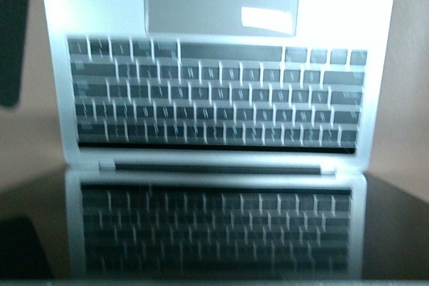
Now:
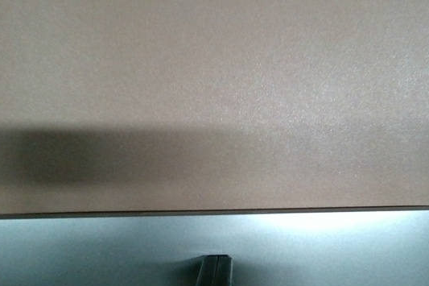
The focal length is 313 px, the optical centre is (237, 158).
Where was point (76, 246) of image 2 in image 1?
out of view
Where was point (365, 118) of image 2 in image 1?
out of view
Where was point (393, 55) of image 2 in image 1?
out of view
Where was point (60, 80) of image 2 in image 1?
out of view
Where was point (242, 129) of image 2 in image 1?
out of view
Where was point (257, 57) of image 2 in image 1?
out of view
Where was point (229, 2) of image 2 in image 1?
out of view
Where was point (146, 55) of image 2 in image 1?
out of view
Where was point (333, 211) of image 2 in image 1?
out of view
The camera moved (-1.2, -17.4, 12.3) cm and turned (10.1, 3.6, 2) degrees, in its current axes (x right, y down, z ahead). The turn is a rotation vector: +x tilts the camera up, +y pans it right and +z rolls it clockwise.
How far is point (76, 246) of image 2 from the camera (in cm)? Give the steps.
In image 1: out of view, so can't triangulate
Depth: about 15.6 cm
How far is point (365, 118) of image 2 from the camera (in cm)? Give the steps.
In image 1: out of view, so can't triangulate
Depth: about 17.1 cm
